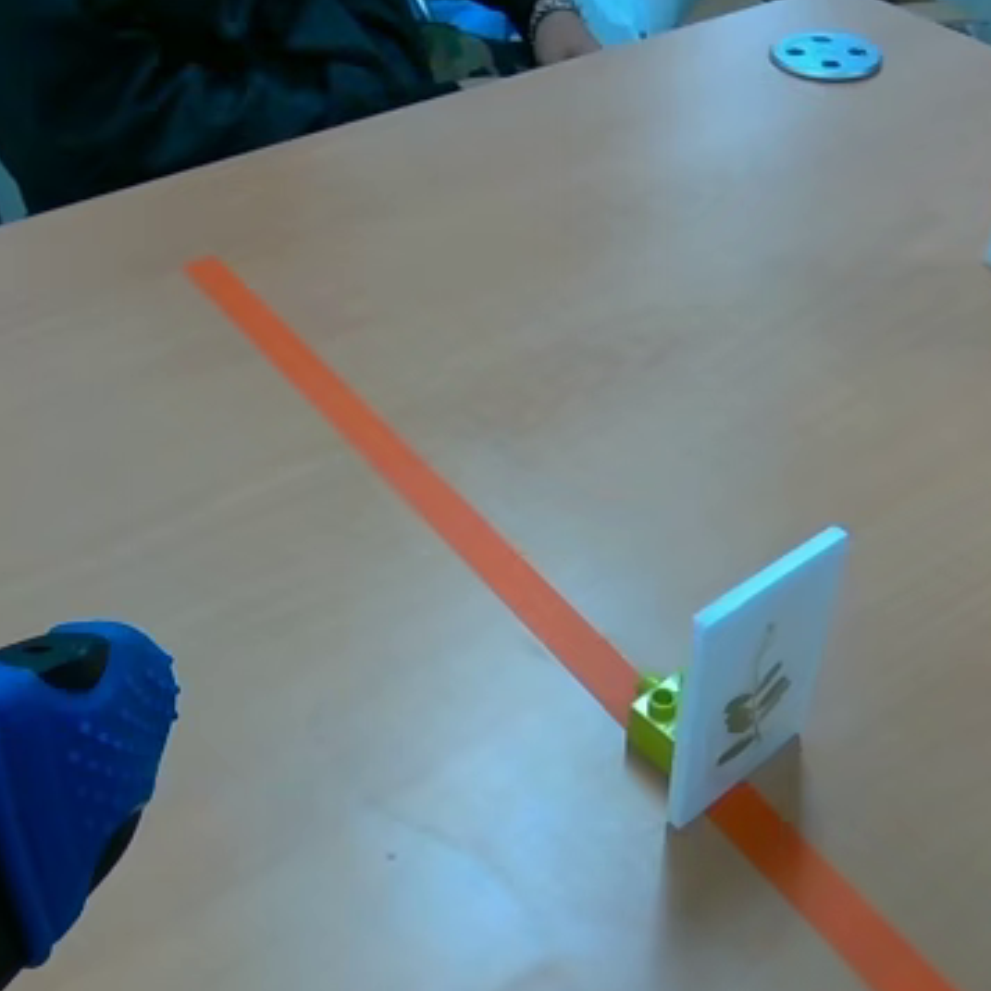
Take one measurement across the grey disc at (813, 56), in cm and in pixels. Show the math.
Actual span: about 7.0 cm
Edges: (770, 56), (881, 56)
Apparent span = 881 - 770 = 111 px
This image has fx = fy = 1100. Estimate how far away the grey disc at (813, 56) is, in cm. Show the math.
Depth = focal length * actual span / apparent span = 1100 * 7.0 / 111 = 69.4 cm
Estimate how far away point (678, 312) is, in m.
0.511
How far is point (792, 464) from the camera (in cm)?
44.6
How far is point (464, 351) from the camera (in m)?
0.492
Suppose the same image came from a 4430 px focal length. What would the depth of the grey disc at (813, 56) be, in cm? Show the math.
Depth = focal length * actual span / apparent span = 4430 * 7.0 / 111 = 279.4 cm
